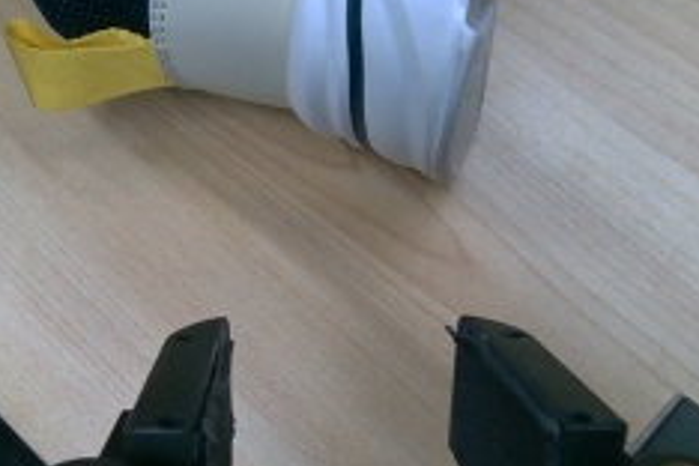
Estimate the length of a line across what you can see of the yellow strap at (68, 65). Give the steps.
Real size ≈ 3.4 cm
Edge pixels: (19, 65), (159, 65)
Size in the image = 159 - 19 = 140 px
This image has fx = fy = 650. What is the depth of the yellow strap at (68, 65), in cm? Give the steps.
Distance from the camera = focal length * real size / size in the image = 650 * 3.4 / 140 = 15.8 cm
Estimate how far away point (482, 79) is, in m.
0.14
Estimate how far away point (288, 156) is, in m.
0.18
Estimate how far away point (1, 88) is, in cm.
19.6
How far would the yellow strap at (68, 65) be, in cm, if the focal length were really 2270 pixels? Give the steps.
Distance from the camera = focal length * real size / size in the image = 2270 * 3.4 / 140 = 55.1 cm
